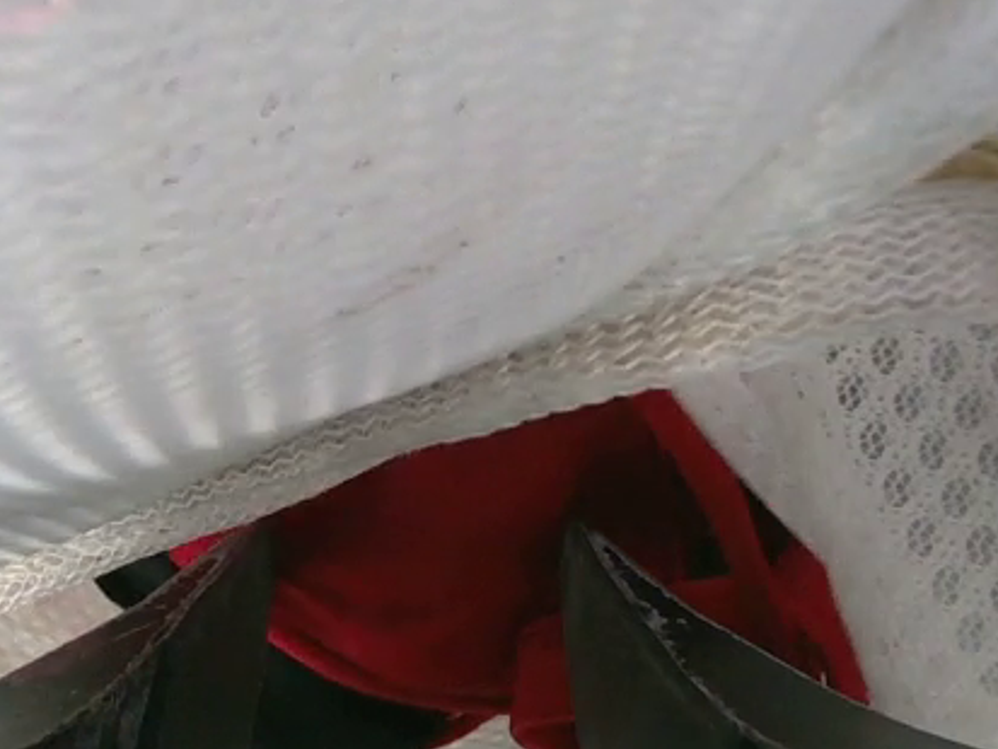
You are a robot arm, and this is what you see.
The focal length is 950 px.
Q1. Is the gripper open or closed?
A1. The gripper is open.

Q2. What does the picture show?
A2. A close-up from a gripper camera shows white fabric with a zigzag-stitched edge and patterned holes, with red and black fabric beneath it between two dark gripper fingers.

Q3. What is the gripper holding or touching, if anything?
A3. Possibly touching the red fabric, not clearly gripping it

